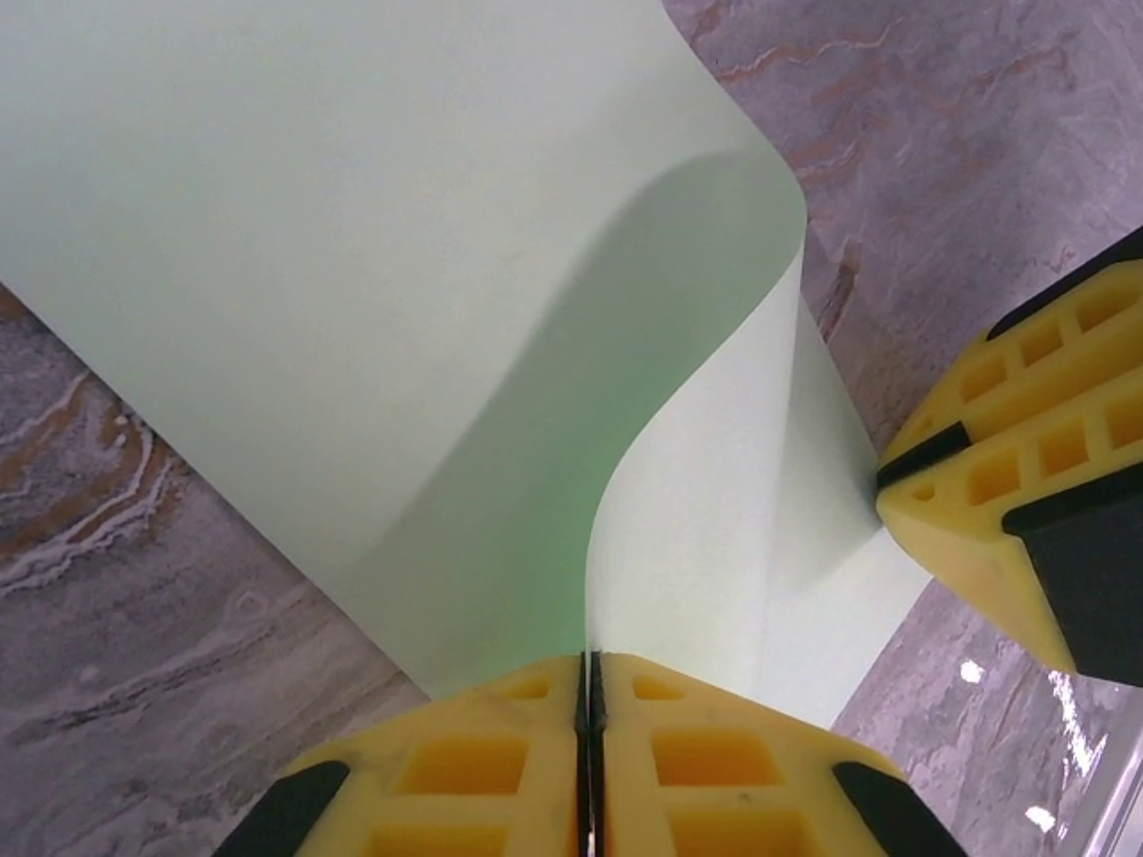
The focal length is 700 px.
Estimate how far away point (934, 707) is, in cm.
16.8
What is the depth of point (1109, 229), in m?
0.196
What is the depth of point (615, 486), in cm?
11.1
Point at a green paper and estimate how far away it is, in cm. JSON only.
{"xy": [340, 268], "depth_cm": 8.7}
